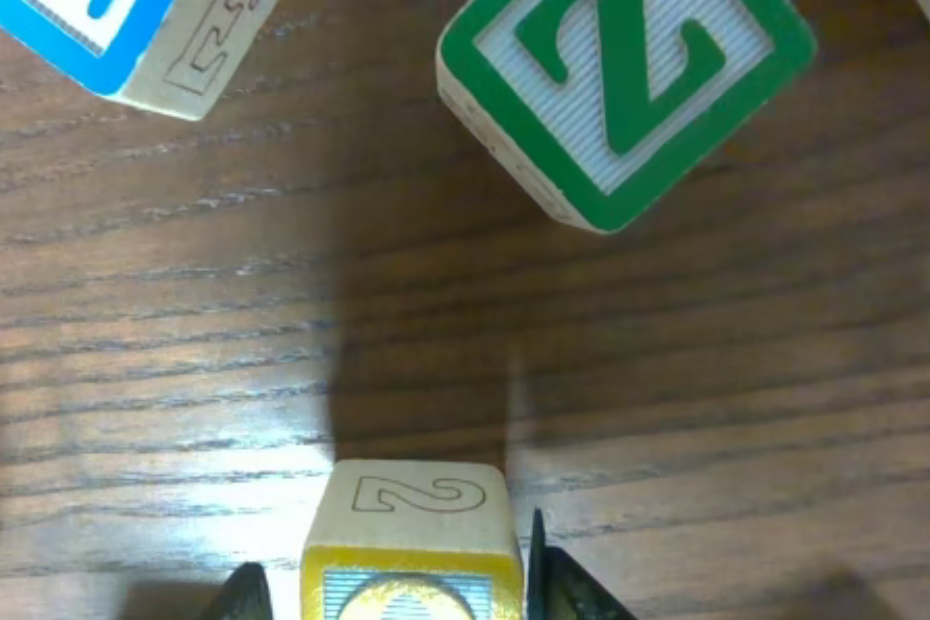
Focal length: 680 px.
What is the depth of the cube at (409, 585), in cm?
9.0
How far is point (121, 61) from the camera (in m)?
0.08
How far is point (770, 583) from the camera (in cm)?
11.9
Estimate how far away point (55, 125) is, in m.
0.11
